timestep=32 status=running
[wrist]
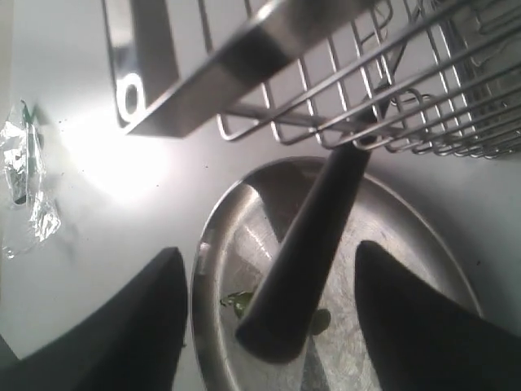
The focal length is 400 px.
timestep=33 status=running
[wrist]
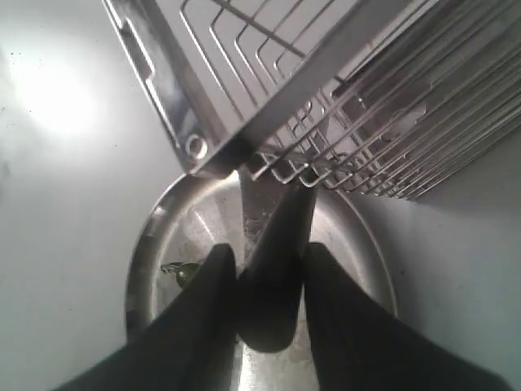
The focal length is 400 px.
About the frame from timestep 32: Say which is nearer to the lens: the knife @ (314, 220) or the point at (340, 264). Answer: the knife @ (314, 220)
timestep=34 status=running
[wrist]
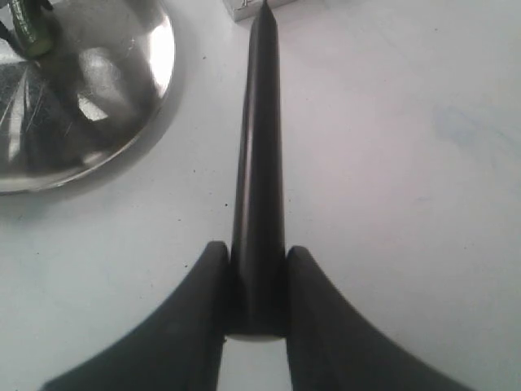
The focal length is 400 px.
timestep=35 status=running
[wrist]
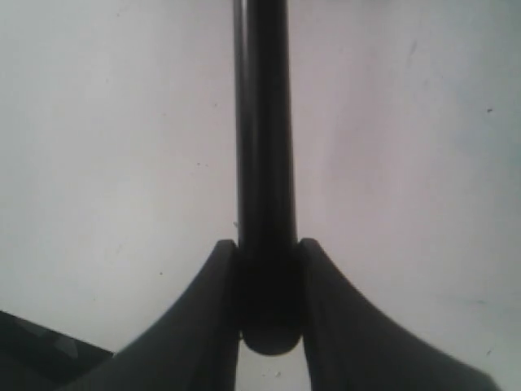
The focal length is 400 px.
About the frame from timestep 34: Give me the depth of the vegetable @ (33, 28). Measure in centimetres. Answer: about 37.5 cm
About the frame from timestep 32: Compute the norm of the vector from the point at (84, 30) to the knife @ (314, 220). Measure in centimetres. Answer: about 64.0 cm
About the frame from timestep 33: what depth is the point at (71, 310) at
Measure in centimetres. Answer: about 45.2 cm
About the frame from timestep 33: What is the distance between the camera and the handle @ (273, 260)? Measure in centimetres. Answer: about 11.2 cm
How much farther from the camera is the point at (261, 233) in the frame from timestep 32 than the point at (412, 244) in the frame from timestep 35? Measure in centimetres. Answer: 18.6 cm
